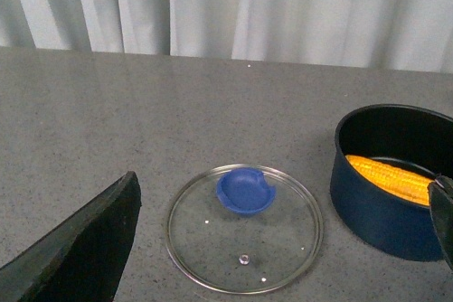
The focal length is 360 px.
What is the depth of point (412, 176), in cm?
39.6
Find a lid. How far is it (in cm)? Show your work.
Pixel: (233, 252)
Opposite edges: (165, 229), (322, 229)
Size in the image = 322 − 165 = 157 px
True size ≈ 16.5 cm
Distance = focal length × true size ÷ size in the image = 360 × 16.5 ÷ 157 = 37.8 cm
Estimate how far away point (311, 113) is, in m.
0.580
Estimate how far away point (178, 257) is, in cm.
34.8
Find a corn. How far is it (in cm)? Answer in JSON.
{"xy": [398, 182], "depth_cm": 38.6}
